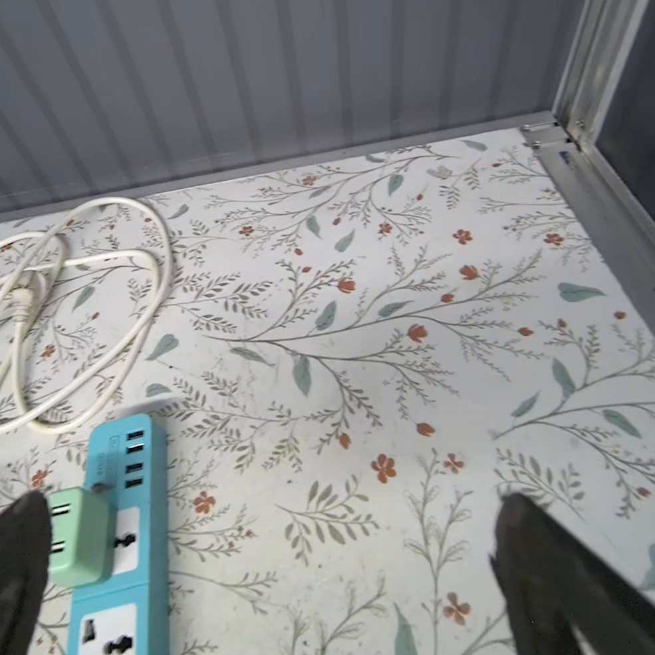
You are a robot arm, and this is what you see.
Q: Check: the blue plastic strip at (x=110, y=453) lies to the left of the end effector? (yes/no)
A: yes
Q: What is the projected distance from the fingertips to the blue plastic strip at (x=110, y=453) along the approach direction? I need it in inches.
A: 6.7
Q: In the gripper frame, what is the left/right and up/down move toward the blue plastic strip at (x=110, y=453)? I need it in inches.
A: left: 4.9, down: 6.8
